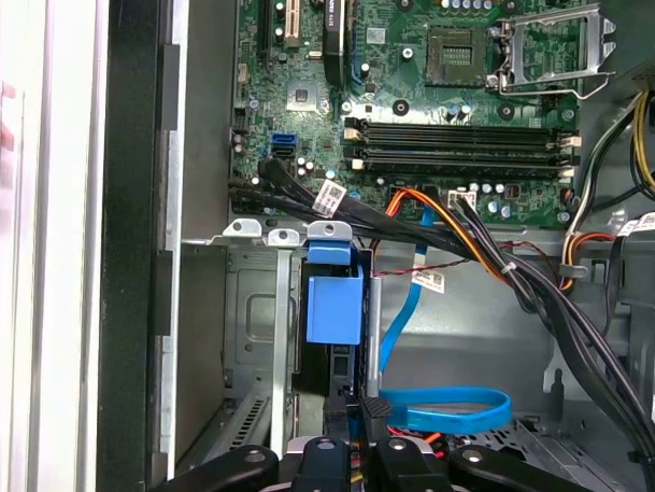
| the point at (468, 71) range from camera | 31 cm |
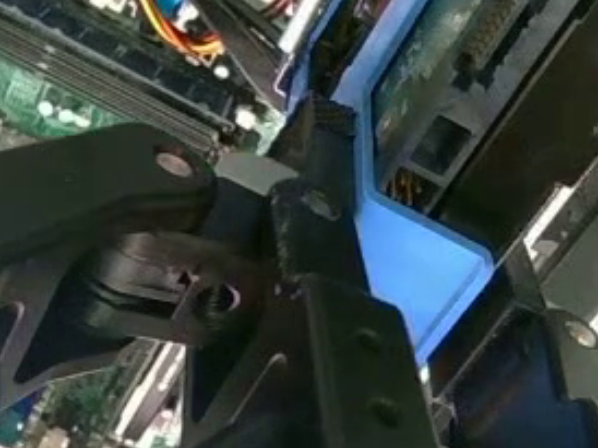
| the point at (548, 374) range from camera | 12 cm |
